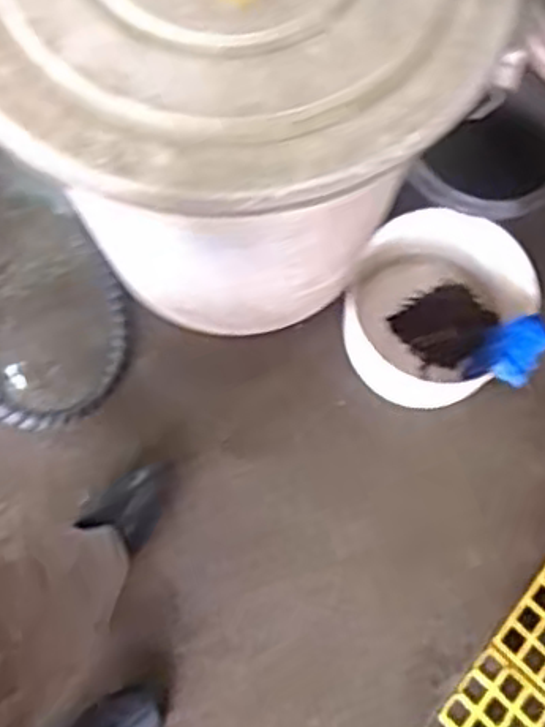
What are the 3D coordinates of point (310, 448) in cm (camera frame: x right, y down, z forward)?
(6.4, 13.1, 152.1)

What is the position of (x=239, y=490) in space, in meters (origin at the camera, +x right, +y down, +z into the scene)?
(-0.051, 0.194, 1.503)

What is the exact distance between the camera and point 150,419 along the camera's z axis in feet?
4.96

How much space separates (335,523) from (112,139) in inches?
33.90

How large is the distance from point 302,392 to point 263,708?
458 mm

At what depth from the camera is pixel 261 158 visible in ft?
2.70

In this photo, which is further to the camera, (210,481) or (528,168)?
(210,481)

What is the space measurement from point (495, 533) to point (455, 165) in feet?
1.98

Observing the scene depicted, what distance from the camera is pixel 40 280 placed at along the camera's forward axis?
62.83 inches

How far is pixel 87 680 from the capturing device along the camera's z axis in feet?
4.75

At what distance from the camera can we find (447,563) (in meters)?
1.48

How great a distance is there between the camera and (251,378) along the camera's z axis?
152.3 cm

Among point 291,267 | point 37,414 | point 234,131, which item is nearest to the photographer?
point 234,131

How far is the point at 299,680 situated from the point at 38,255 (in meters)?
0.81

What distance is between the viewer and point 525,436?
1527mm

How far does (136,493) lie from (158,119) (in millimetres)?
719

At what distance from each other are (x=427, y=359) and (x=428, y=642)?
428 millimetres

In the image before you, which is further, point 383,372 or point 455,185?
point 383,372

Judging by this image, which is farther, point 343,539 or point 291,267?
point 343,539

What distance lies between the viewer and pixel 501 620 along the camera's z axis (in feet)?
4.76

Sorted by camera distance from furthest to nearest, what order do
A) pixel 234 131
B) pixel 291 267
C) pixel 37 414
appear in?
1. pixel 37 414
2. pixel 291 267
3. pixel 234 131

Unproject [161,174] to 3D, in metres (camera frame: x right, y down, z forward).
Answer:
(-0.102, -0.173, 0.814)

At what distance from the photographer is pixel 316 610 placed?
1.46 meters
